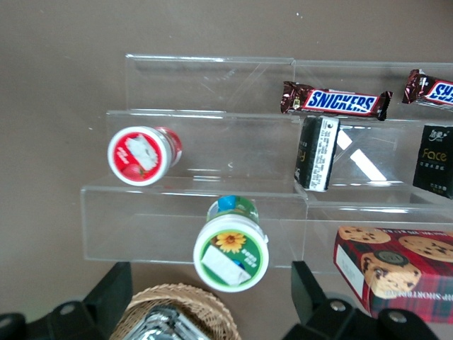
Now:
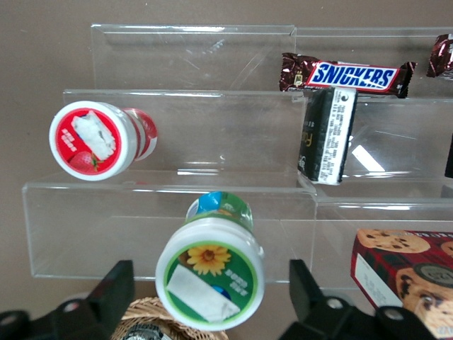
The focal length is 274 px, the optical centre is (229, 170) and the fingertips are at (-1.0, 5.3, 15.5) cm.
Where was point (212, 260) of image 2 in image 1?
[233, 243]
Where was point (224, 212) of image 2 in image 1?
[238, 211]
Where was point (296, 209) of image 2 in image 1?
[292, 210]
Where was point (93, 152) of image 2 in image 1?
[141, 165]
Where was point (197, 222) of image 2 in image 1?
[221, 217]
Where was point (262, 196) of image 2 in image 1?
[265, 199]
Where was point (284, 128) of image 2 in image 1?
[284, 144]
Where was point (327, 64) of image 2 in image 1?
[320, 91]
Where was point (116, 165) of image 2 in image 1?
[157, 174]
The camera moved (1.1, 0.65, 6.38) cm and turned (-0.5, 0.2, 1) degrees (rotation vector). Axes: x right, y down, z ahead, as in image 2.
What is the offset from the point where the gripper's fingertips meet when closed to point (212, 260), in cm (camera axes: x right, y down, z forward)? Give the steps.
In image 1: (233, 243)
Lens distortion: small
With the camera's turn undone = (233, 243) rotated by (0.5, -0.2, -1) degrees = (233, 240)
Disparity in x = 233 − 212 = 21 px
Pixels from centre = 233 − 229 = 4 px
Depth = (focal length × move right − pixels from centre × move ahead) ÷ disparity = (274 × 1.1 − 4 × 6.38) ÷ 21 = (301.4 − 25.52) ÷ 21 = 275.88 ÷ 21 = 13.1 cm
Right of the camera = (x − centre x) × depth ÷ focal length = (212 − 229) × 13.1 ÷ 274 = -0.8 cm
Down from the camera = (y − centre y) × depth ÷ focal length = (260 − 170) × 13.1 ÷ 274 = 4.3 cm
From the fingertips = (right, down, depth) − fingertips = (-0.8, 4.3, 13.1) − (-1.0, 5.3, 15.5) = (0.2, -1.0, -2.4) cm
Would the fingertips close on that exact spot? maybe
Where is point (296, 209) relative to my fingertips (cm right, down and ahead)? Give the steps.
In image 1: (292, 210)
Lens distortion: small
With the camera's turn undone = (292, 210) rotated by (0.5, -0.2, -1) degrees = (292, 206)
Disparity in x = 292 − 296 = -4 px, too small to triangulate
Estimated depth ≈ 21.5 cm
Right of the camera = (x − centre x) × depth ÷ focal length = (296 − 229) × 21.5 ÷ 274 = 5.3 cm
Down from the camera = (y − centre y) × depth ÷ focal length = (209 − 170) × 21.5 ÷ 274 = 3.1 cm
From the fingertips = (right, down, depth) − fingertips = (5.3, 3.1, 21.5) − (-1.0, 5.3, 15.5) = (6.3, -2.2, 6.0) cm
Would the fingertips close on that exact spot? no
